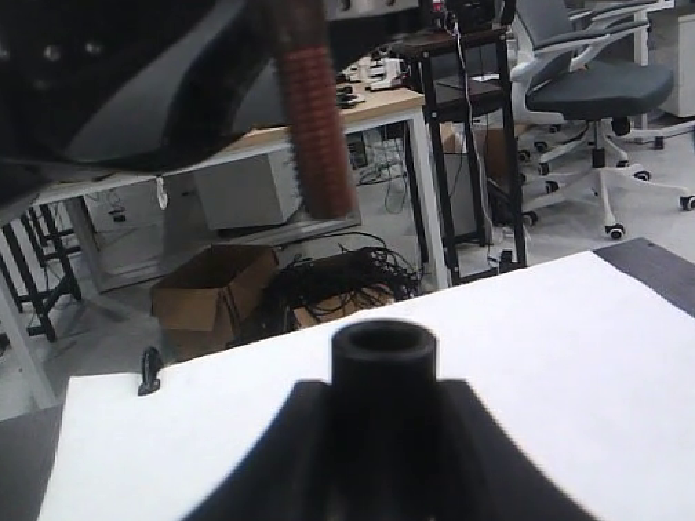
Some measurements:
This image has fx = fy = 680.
For this image, determine the depth of the surface at (x=226, y=250). Measure in meters. Answer in JSON. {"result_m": 2.40}
Quick one: depth of the surface at (x=364, y=124)? Measure in meters. Answer in JSON. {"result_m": 1.77}
Which of the surface at (x=116, y=461) and the sleeve near (x=384, y=427) is the camera farther from? Answer in JSON. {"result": "surface at (x=116, y=461)"}
